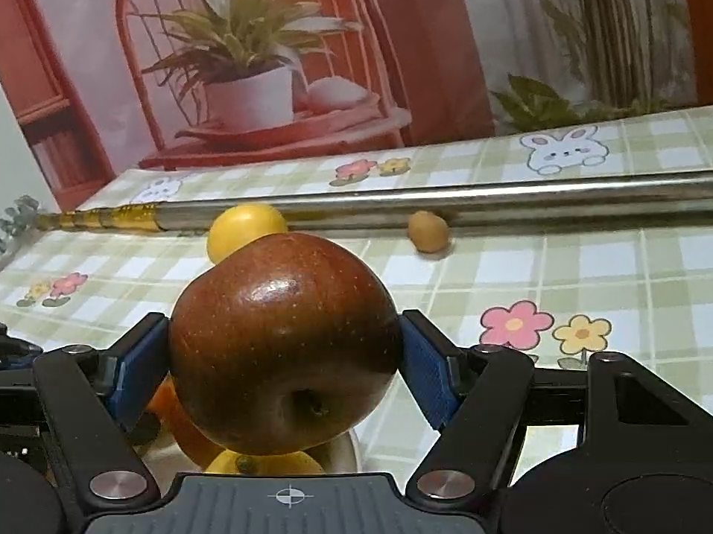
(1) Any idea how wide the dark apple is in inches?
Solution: 2.1 inches.
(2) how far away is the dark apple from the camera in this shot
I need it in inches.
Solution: 4.5 inches.
